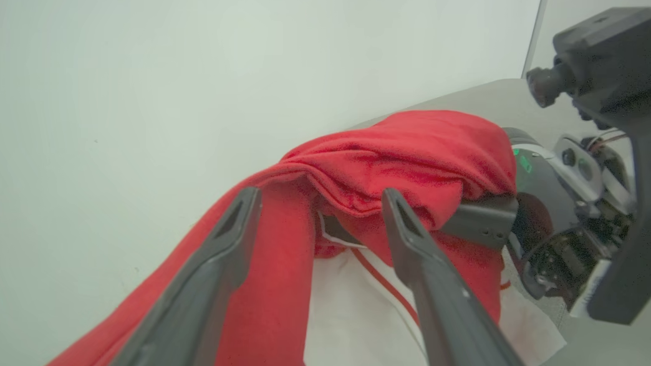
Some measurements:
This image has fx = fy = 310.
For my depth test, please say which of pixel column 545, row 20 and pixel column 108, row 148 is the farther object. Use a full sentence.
For pixel column 545, row 20 versus pixel column 108, row 148, the deeper object is pixel column 545, row 20.

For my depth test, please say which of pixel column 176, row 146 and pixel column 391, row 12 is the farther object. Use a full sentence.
For pixel column 176, row 146 versus pixel column 391, row 12, the deeper object is pixel column 391, row 12.

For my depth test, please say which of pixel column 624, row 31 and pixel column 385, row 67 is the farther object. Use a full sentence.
For pixel column 624, row 31 versus pixel column 385, row 67, the deeper object is pixel column 385, row 67.

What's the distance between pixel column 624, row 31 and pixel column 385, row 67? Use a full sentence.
The straight-line distance between pixel column 624, row 31 and pixel column 385, row 67 is 75.7 cm.

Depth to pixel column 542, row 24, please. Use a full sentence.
Pixel column 542, row 24 is at a depth of 133.7 cm.

